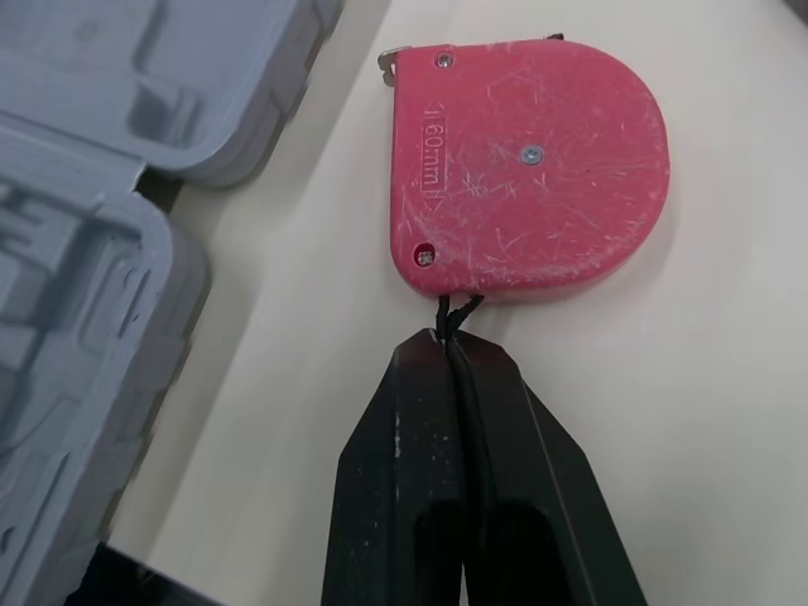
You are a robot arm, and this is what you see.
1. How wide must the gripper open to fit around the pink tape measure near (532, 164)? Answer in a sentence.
I'd estimate 5.4 cm.
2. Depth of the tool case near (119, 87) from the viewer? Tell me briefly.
12.0 cm or so.
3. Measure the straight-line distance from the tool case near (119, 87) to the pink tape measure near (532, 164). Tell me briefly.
Looks like 10.2 cm.
